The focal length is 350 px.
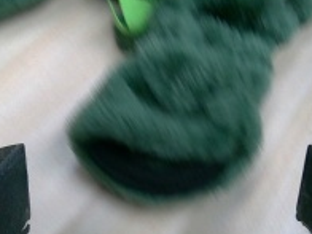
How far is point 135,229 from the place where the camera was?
0.399 feet

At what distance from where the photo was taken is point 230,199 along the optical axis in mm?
133

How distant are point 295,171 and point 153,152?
64 millimetres

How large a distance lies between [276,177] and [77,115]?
0.269 ft

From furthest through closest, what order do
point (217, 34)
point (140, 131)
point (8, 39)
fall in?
point (8, 39), point (217, 34), point (140, 131)

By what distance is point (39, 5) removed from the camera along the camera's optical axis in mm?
177

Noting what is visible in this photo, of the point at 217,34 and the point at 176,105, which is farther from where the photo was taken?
the point at 217,34

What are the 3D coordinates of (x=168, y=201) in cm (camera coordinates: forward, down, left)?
(12.3, 3.0, -0.4)

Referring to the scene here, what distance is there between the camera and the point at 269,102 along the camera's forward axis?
6.32 inches

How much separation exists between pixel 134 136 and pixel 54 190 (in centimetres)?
3.8

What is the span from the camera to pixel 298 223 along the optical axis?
0.131 meters

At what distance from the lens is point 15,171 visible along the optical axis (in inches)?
3.15

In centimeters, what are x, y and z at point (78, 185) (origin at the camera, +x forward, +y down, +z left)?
(12.8, 2.6, 2.9)

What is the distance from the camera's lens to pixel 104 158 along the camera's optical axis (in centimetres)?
11.9

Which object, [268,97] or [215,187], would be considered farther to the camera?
[268,97]

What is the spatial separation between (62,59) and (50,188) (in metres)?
0.063

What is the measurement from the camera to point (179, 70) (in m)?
0.128
